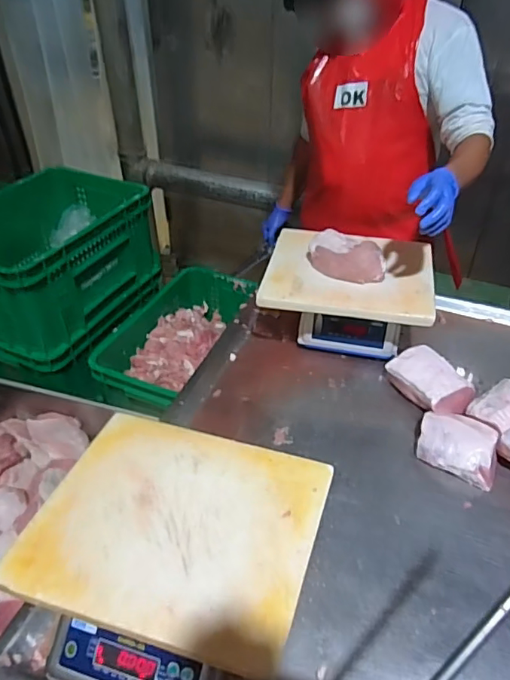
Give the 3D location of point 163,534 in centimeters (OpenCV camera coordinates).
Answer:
(-12.1, 26.7, 68.2)

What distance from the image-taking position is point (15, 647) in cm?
68.8

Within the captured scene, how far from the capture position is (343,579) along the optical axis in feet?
2.483

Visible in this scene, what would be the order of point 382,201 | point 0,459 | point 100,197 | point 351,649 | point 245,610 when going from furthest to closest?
point 100,197
point 382,201
point 0,459
point 351,649
point 245,610

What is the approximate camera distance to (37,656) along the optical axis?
0.694m

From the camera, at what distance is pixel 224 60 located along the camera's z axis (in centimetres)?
236.2

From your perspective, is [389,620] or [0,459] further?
[0,459]

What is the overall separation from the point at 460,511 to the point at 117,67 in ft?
7.392

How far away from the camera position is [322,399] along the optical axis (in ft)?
3.503

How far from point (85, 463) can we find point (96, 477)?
0.035m

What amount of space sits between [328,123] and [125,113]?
4.506 ft

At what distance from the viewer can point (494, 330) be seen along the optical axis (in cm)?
128.2

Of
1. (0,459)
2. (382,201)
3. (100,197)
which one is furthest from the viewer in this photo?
(100,197)

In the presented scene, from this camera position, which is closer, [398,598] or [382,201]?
[398,598]

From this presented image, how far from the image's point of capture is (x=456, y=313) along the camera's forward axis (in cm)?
131.0

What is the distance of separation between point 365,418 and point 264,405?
213mm

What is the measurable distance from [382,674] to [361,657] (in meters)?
0.034

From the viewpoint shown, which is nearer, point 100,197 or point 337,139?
point 337,139

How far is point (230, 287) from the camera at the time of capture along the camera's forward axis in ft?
5.265

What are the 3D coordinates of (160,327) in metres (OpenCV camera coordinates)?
(-0.270, -0.030, 1.503)

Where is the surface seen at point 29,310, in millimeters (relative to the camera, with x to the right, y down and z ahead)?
(-524, -63, 1226)

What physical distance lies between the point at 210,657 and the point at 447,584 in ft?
1.294

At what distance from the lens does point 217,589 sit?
0.619 m
